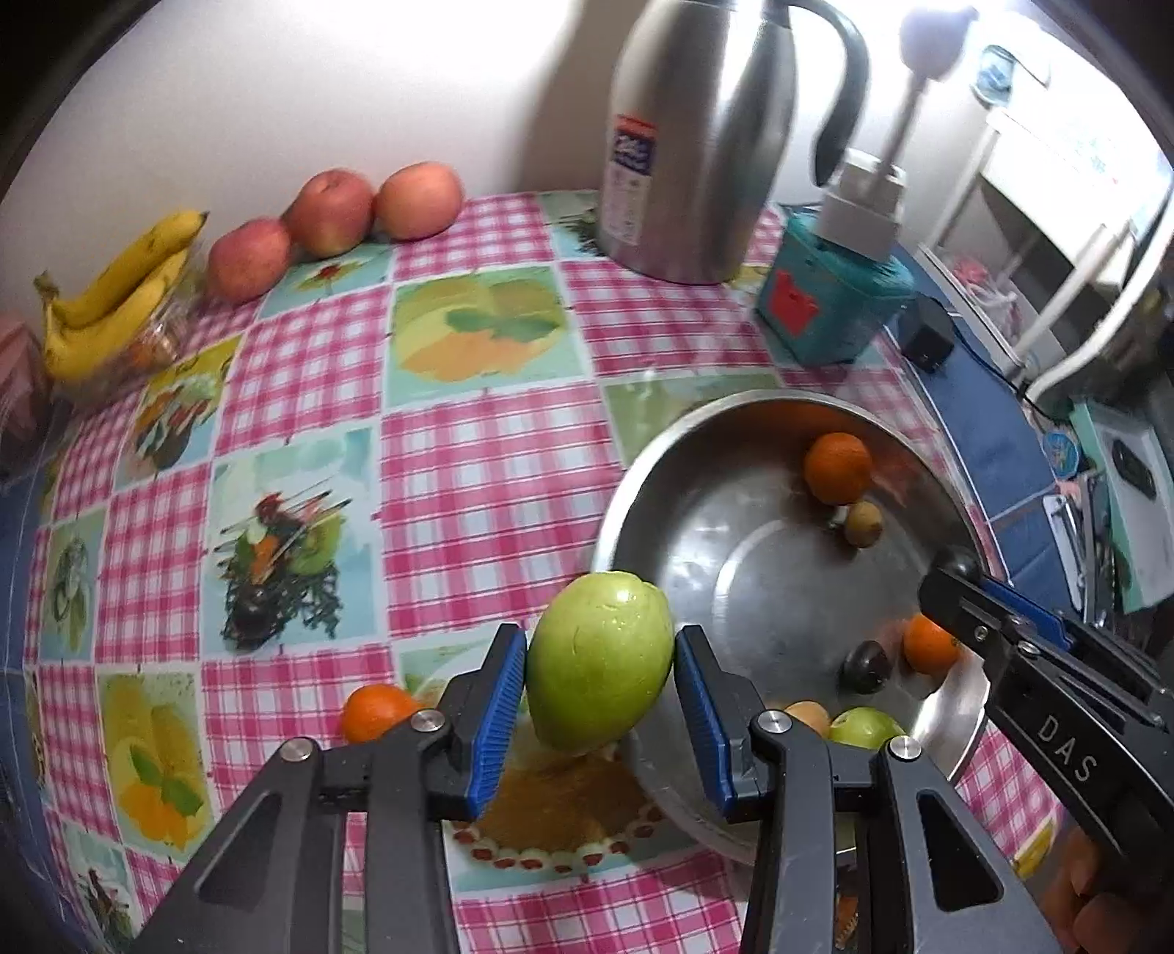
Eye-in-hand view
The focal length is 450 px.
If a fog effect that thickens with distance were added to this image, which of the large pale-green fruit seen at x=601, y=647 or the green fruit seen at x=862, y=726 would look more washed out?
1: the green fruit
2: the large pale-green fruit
1
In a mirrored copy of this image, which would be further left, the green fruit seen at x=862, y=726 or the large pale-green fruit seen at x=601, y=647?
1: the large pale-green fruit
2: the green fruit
2
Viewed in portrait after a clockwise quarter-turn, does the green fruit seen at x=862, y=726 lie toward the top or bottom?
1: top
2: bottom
2
